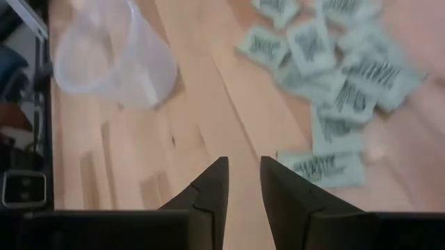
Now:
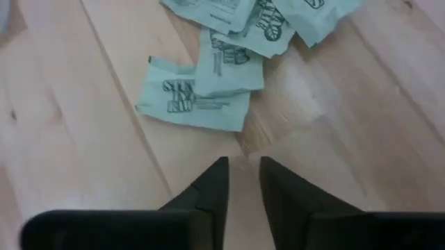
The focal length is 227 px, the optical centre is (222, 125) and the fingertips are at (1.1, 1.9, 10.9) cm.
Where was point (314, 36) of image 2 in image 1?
[390, 105]
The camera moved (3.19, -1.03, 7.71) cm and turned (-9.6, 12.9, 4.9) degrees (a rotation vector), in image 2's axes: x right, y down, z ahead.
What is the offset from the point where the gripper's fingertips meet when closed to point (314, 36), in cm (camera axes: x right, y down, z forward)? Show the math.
In image 1: (390, 105)
Lens distortion: small
With the camera's turn undone = (390, 105) rotated by (9.6, -12.9, -4.9) degrees = (321, 60)
Shift in y = 60 - 36 = 24 px
Pixels from centre = 60 - 125 = -65 px
Depth = (focal length · move down - pixels from centre · move ahead) / shift = (227 · (-1.03) - (-65) · 7.71) / 24 = (-233.81 - (-501.15)) / 24 = 267.34 / 24 = 11.1 cm
Right of the camera = (x - centre x) · depth / focal length = (314 - 222) · 11.1 / 227 = 4.5 cm
Down from the camera = (y - centre y) · depth / focal length = (36 - 125) · 11.1 / 227 = -4.4 cm
From the fingertips = (right, down, depth) - fingertips = (4.5, -4.4, 11.1) - (1.1, 1.9, 10.9) = (3.4, -6.3, 0.2) cm
Between the fingers? no
